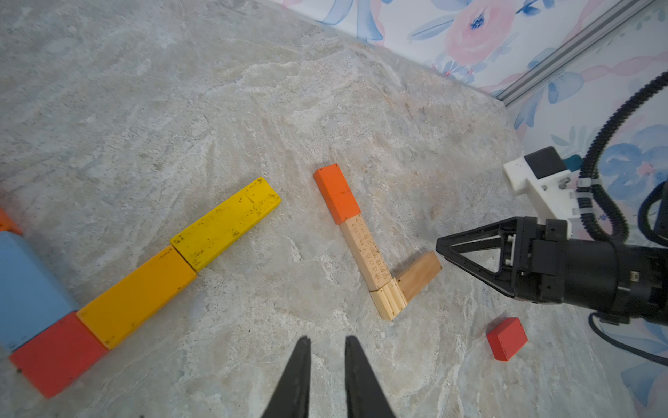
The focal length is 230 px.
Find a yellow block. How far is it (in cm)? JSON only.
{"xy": [225, 222], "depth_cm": 19.4}
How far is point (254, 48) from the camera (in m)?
0.288
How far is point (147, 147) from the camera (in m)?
0.200
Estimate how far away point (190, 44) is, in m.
0.250
